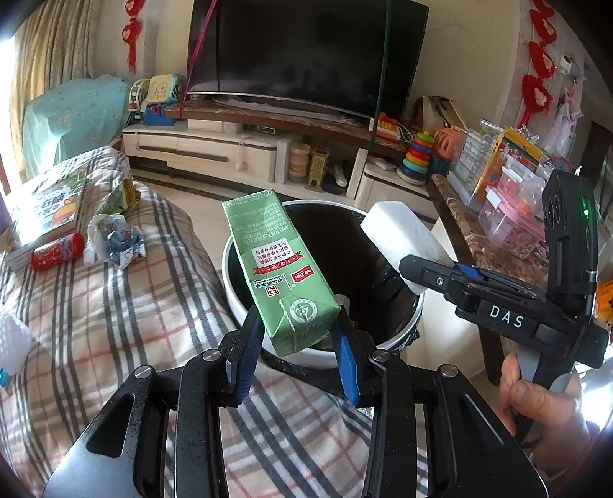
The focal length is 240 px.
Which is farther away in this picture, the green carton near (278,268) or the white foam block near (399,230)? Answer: the white foam block
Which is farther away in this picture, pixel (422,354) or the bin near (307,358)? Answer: pixel (422,354)
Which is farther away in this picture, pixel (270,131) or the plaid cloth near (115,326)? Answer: pixel (270,131)
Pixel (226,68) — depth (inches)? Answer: roughly 38.0 in
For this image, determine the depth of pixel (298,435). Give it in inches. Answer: roughly 5.1 in
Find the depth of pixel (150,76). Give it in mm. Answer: roughly 1132 mm
